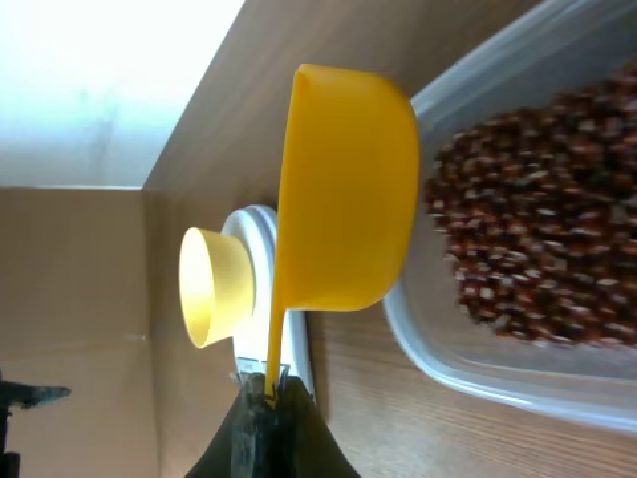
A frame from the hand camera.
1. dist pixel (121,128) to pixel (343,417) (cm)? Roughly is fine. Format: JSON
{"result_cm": 70}
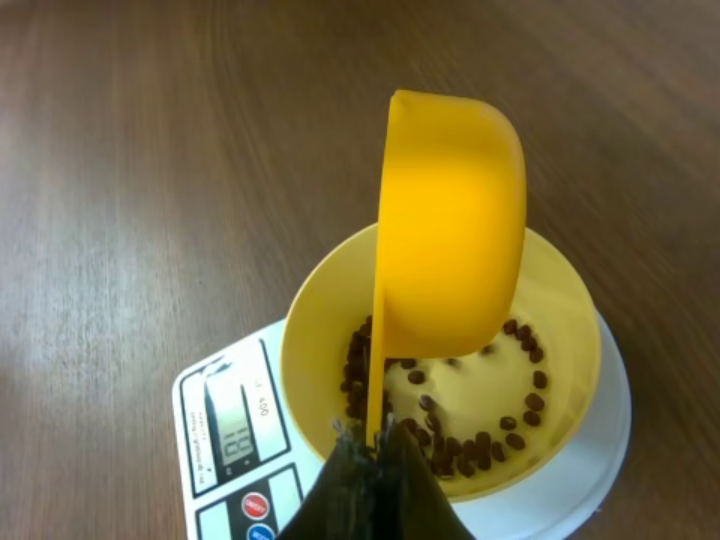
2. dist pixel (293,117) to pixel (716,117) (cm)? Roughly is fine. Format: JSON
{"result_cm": 31}
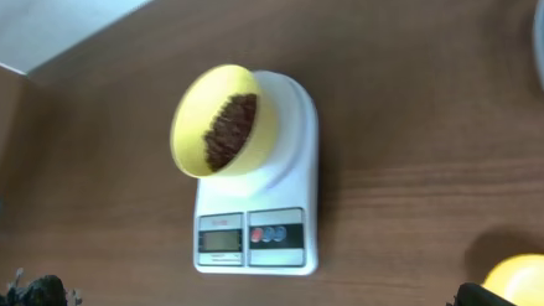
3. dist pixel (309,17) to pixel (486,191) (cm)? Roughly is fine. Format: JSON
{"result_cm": 28}
